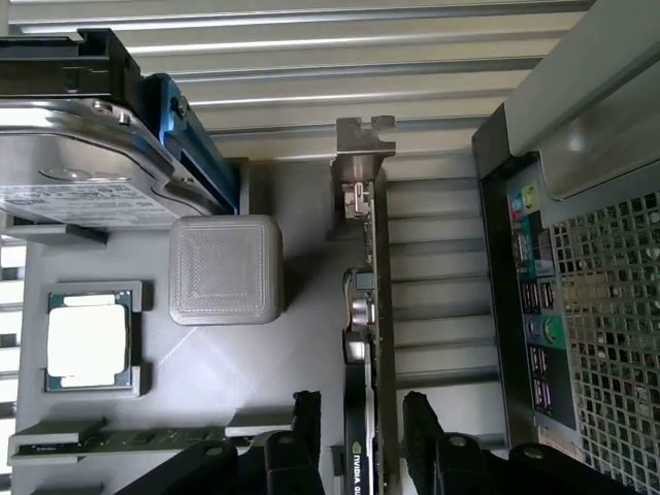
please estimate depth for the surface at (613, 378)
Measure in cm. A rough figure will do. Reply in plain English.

The distance from the camera to the surface at (613, 378) comes out to 16 cm.

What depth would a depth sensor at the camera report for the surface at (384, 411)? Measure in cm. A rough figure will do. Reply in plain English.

From the viewpoint of this photo, the surface at (384, 411) is 24 cm away.

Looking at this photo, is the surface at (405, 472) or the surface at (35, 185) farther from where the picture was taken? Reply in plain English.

In this photo, of the surface at (405, 472) and the surface at (35, 185), the more distant one is the surface at (405, 472).

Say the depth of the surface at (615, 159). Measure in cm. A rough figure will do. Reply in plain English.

In camera coordinates, the surface at (615, 159) has a depth of 15 cm.

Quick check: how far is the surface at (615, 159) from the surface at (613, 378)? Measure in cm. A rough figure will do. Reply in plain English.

The segment joining the surface at (615, 159) and the surface at (613, 378) has a length of 9 cm.

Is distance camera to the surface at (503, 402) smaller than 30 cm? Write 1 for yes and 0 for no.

1

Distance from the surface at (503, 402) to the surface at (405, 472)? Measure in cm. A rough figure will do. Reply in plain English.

Straight-line distance, the surface at (405, 472) to the surface at (503, 402): 7 cm.

